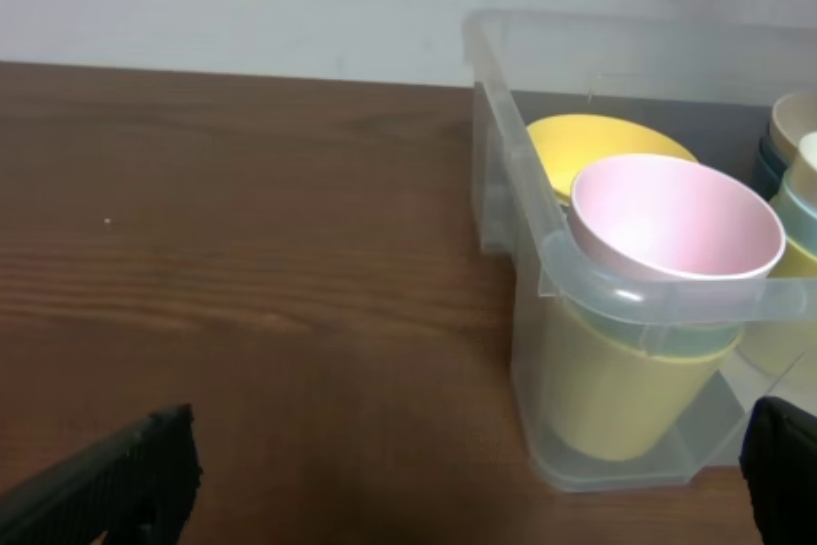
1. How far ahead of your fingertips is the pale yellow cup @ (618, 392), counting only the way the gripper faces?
9.6 centimeters
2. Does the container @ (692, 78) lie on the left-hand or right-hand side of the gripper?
right
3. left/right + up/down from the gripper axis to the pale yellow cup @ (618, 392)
right: 6.0 centimeters / down: 7.8 centimeters
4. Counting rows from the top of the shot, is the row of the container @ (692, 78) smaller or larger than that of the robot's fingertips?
smaller
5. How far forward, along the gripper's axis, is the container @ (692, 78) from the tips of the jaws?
35.5 centimeters
